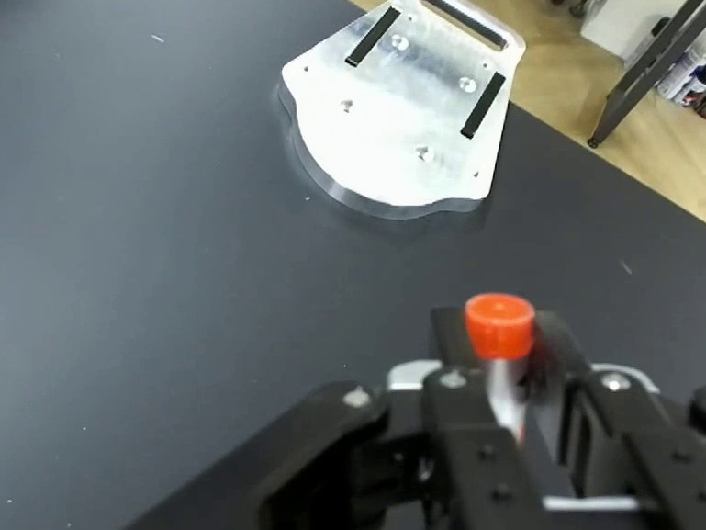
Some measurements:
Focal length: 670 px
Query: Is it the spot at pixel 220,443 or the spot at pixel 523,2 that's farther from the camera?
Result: spot at pixel 523,2
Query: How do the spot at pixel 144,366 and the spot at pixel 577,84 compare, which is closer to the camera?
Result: spot at pixel 144,366
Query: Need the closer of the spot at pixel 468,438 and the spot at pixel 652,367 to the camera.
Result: spot at pixel 468,438
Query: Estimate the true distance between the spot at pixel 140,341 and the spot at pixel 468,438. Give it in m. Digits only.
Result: 0.34
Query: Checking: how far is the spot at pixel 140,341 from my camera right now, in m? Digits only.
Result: 0.41
